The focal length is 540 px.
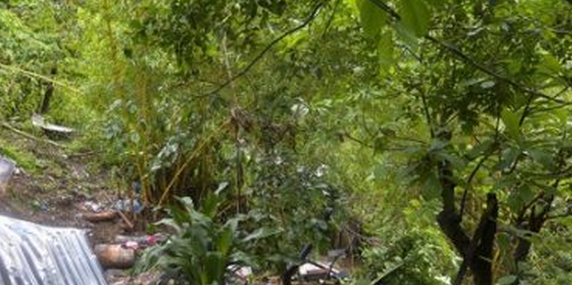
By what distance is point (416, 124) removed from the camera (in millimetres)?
2533

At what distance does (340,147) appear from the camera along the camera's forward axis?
12.3 feet

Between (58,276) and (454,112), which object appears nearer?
(454,112)

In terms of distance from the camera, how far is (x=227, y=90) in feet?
12.1

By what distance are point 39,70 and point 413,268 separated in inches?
233

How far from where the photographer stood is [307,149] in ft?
11.2

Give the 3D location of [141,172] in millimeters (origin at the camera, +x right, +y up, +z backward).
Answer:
(-1811, -377, -6597)

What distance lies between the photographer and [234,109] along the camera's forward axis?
11.0 feet

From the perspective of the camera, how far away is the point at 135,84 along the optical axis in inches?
199

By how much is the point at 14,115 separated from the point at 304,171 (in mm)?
6322

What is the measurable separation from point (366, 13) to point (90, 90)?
17.3 ft

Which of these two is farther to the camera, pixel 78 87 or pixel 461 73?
pixel 78 87

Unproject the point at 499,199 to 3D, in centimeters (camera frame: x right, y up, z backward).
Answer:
(103, -28, -272)

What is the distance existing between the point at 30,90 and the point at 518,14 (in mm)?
7702

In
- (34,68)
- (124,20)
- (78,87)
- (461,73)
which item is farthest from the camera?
(34,68)

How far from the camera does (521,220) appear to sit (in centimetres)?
280

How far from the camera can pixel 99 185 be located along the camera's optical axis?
307 inches

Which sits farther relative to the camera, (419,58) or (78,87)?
(78,87)

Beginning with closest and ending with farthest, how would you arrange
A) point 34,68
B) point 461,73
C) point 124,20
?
point 461,73
point 124,20
point 34,68

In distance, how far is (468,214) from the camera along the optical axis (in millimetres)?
4389

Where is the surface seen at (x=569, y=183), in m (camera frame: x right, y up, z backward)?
(1.10, -0.16, -2.21)

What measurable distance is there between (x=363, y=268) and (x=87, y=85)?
373 centimetres

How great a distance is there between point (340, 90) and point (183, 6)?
116 centimetres
